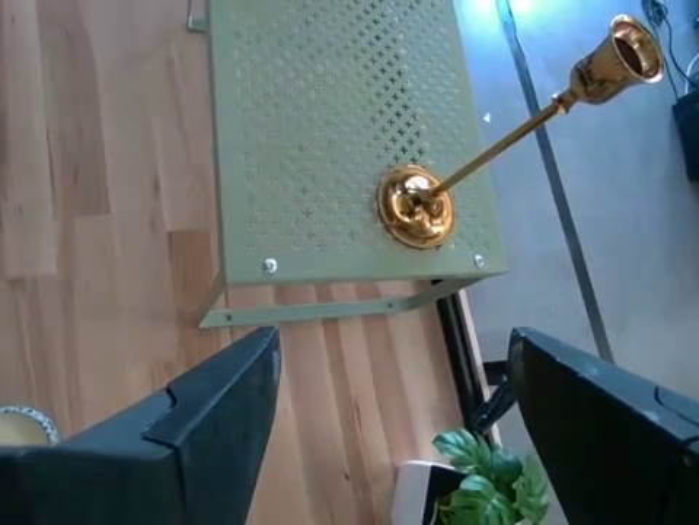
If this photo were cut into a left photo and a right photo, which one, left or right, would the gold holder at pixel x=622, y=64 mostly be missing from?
left
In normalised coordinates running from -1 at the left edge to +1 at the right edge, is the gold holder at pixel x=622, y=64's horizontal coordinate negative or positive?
positive
